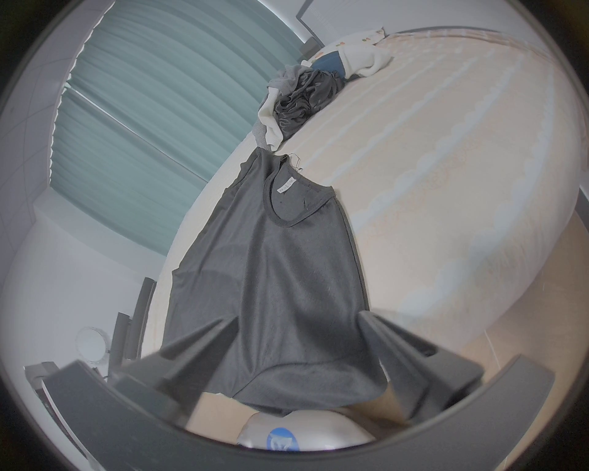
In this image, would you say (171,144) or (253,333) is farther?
(171,144)

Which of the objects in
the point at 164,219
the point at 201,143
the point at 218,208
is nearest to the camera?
the point at 218,208

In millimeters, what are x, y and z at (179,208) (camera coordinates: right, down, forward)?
(-1406, -330, 1687)

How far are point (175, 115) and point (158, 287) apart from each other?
1412 mm

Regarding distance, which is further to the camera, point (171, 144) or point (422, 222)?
point (171, 144)

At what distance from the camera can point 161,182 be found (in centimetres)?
138.5

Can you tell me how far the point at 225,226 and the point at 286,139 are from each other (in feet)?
0.853

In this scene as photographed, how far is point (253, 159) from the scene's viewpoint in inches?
14.96

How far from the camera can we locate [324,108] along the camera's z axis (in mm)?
317

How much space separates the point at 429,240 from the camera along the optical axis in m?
0.085

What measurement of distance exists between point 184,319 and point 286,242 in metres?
0.313

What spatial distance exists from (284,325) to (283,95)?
0.437 meters

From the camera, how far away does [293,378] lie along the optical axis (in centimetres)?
9.5

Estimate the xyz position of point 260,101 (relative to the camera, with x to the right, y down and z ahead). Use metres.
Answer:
(-0.304, -1.207, 1.149)

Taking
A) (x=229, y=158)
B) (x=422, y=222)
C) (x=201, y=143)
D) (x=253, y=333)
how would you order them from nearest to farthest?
(x=422, y=222), (x=253, y=333), (x=229, y=158), (x=201, y=143)

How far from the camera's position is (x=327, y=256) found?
0.432 feet

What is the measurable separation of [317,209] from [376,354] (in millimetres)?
133

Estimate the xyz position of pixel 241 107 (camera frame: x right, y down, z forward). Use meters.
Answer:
(-0.472, -1.143, 1.144)

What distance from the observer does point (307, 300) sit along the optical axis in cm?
12.3

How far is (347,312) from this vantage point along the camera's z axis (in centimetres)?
10.1

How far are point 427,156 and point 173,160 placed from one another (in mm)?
1912

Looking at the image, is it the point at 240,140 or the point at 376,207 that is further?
the point at 240,140

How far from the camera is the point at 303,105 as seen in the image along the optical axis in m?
0.311
